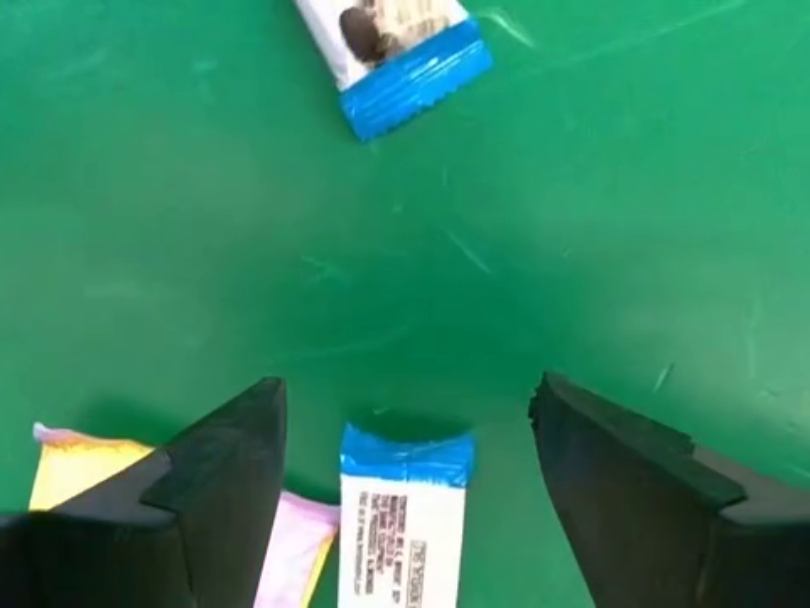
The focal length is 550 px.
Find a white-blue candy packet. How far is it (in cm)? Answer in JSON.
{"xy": [404, 515], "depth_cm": 13.1}
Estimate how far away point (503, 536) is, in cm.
13.7
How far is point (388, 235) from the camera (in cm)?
12.9
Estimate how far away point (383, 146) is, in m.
0.127
